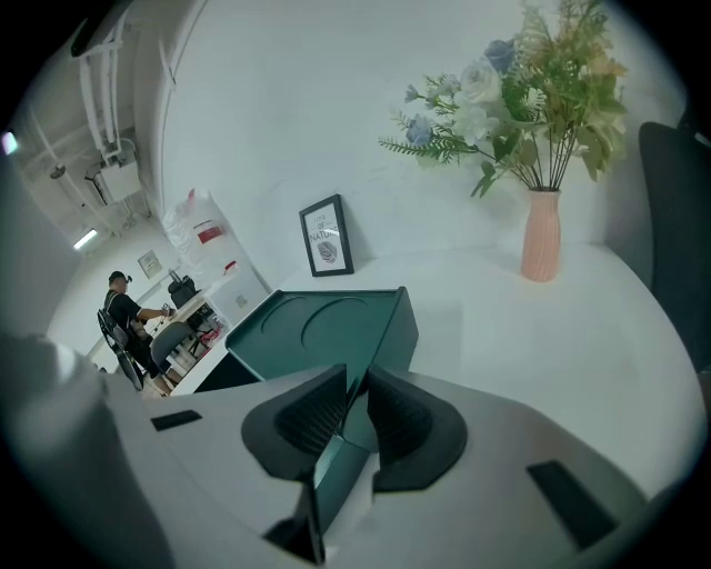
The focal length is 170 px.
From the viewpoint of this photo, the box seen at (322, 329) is 7.0 in away.
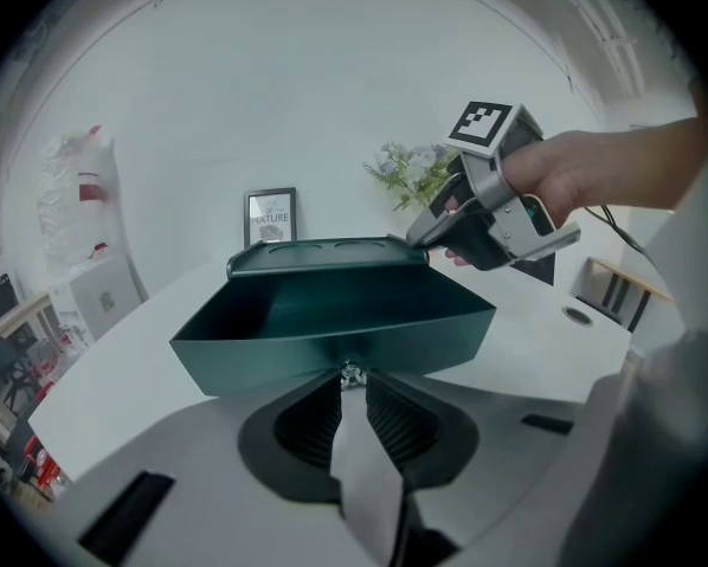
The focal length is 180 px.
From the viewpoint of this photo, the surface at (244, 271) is 6.9 in away.
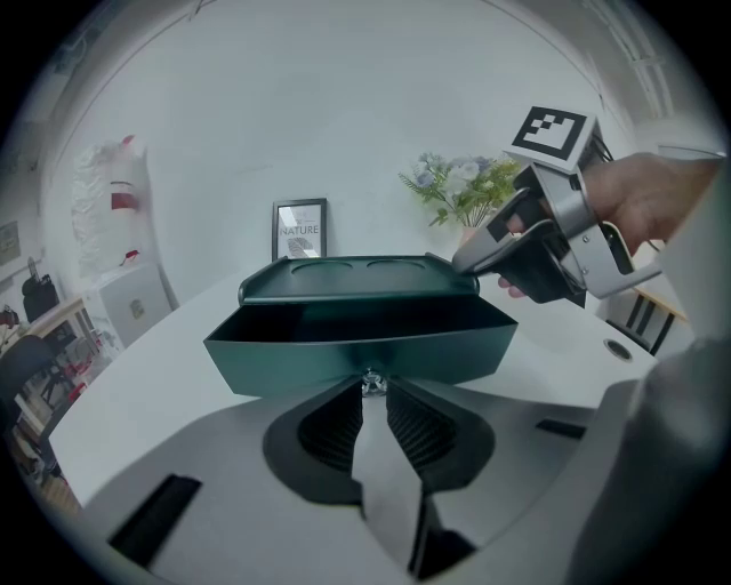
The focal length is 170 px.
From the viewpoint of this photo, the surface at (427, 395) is 2.9 in away.
